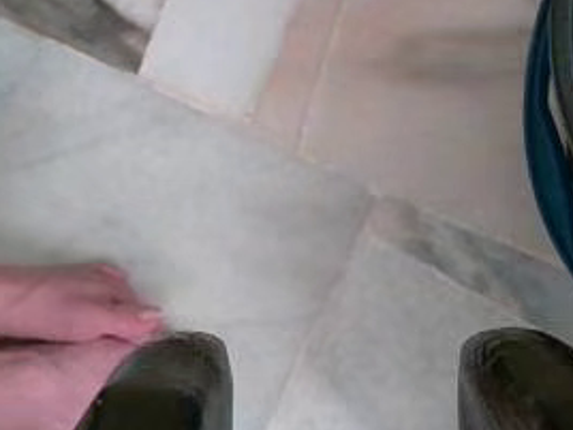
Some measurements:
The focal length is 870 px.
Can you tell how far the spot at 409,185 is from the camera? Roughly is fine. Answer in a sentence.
I'd say 65cm.
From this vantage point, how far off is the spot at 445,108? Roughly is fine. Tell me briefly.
66cm from the camera.
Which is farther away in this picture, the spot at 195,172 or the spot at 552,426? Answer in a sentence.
The spot at 195,172 is further away.
